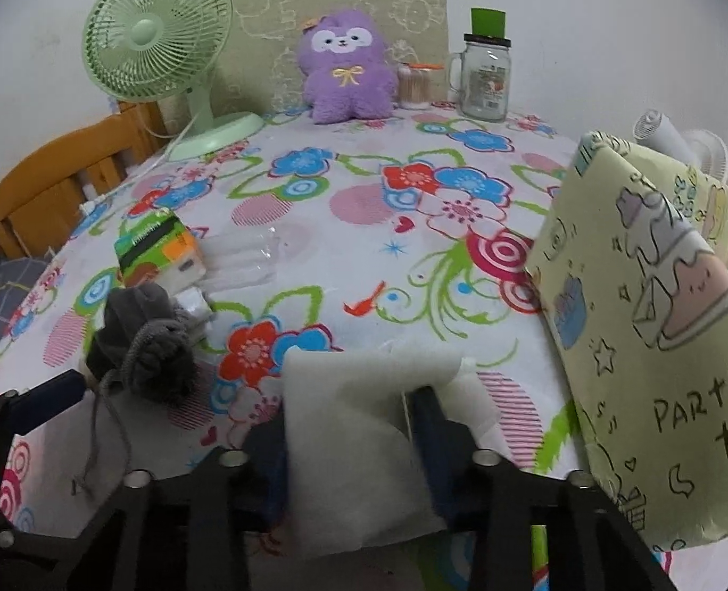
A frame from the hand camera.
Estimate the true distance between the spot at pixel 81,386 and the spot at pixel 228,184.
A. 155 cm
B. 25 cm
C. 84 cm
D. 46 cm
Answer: B
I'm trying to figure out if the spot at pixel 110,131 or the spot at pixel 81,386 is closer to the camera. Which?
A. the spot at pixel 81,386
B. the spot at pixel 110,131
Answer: A
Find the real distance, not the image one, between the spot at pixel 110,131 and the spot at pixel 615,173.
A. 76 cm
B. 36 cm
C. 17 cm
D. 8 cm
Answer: A
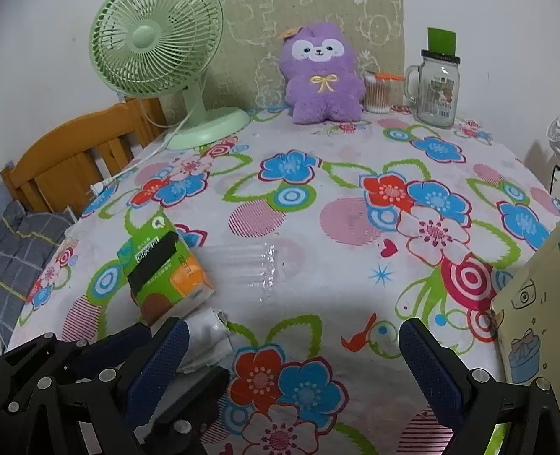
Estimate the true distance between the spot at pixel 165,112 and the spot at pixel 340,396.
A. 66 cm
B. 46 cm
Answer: A
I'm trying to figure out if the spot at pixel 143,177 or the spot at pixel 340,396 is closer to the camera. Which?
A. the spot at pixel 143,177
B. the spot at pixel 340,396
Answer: B
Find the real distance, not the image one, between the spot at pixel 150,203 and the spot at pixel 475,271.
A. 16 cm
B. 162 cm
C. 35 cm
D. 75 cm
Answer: C
